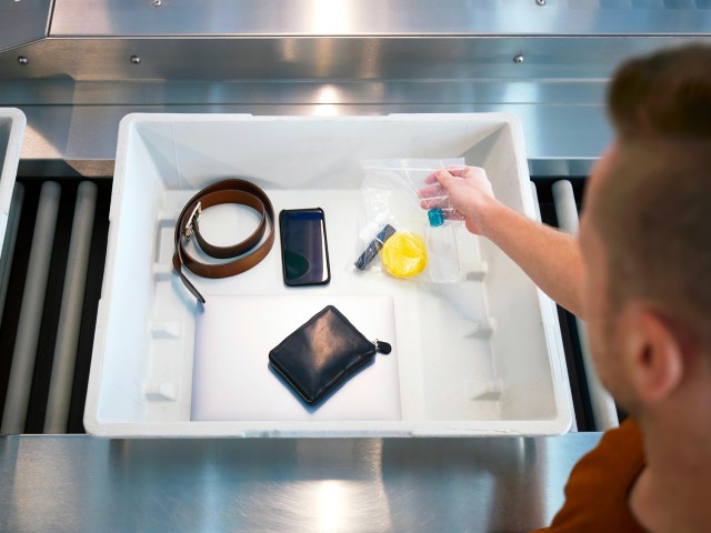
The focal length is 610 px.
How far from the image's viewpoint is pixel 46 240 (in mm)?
1005

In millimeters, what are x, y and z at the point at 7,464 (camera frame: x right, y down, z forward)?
(-449, 256, 790)

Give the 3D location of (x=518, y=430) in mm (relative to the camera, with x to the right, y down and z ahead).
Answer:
(191, 192, 718)

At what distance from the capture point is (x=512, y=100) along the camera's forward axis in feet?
3.57

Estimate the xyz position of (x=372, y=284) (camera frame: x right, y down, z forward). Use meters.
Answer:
(0.03, 0.03, 0.97)

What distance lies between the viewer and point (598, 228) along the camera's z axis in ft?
1.24

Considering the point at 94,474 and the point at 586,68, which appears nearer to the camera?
the point at 94,474

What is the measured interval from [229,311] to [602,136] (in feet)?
2.28

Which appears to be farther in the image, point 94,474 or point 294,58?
point 294,58

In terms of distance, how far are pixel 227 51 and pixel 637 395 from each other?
882mm

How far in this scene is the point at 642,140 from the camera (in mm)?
340

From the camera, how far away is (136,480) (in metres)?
0.78

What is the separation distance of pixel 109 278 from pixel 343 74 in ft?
1.79

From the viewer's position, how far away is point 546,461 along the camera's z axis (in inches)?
31.4

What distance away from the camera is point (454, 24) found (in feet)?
3.39

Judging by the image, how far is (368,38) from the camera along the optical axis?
3.33ft

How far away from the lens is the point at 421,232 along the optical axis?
1.01 metres

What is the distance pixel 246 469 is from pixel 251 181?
47cm

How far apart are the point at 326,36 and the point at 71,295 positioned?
23.1 inches

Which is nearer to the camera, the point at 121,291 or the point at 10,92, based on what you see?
the point at 121,291

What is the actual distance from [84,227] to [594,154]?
0.86 m
